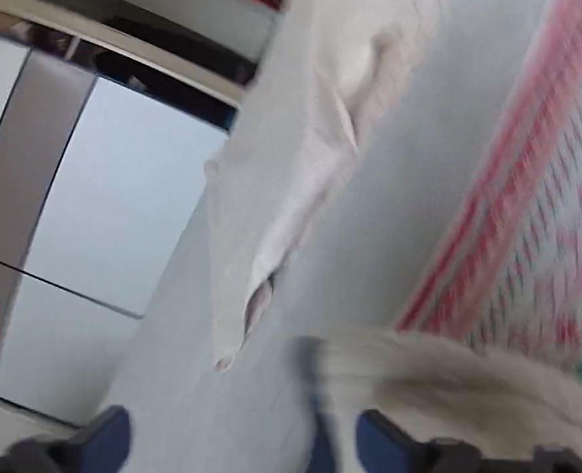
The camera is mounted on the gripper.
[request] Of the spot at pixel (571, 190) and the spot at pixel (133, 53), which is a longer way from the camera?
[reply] The spot at pixel (133, 53)
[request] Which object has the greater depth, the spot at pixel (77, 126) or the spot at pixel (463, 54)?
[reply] The spot at pixel (77, 126)
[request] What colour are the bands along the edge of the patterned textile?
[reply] Pinkish red.
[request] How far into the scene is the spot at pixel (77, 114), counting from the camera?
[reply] Approx. 5.4 feet
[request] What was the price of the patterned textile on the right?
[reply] The photo cannot show that.
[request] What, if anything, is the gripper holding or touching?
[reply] It is not clear from this blurred view whether the gripper is holding or touching anything.
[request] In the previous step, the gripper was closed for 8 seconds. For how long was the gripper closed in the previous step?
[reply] 8 seconds.
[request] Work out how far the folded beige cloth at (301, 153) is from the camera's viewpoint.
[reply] Approx. 1.7 feet
